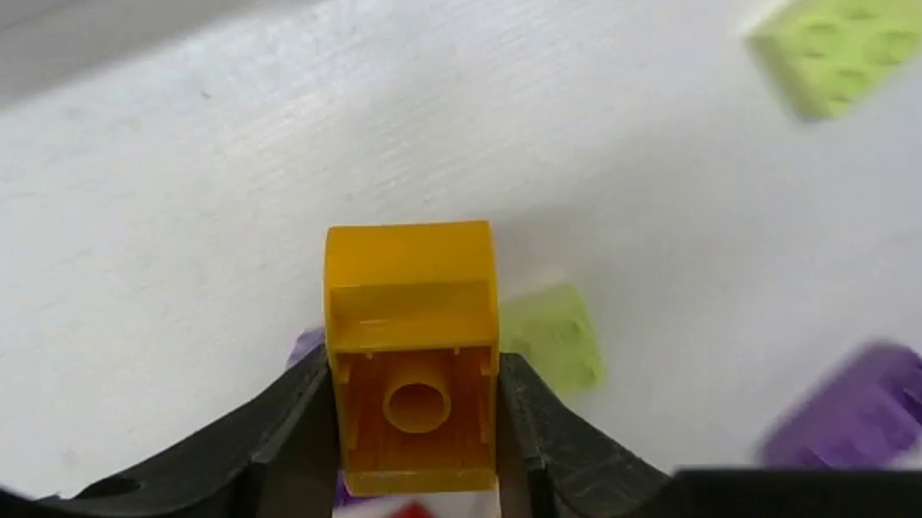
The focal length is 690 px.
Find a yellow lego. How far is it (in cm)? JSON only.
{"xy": [413, 322], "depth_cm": 12.8}
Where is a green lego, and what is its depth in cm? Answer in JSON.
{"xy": [837, 40], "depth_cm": 18.7}
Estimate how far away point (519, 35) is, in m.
0.203
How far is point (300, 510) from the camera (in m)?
0.102
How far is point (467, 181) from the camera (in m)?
0.216
